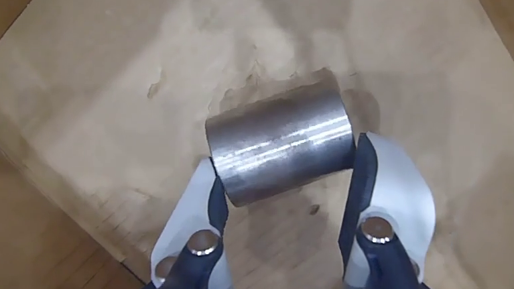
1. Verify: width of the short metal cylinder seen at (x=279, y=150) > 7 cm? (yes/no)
no
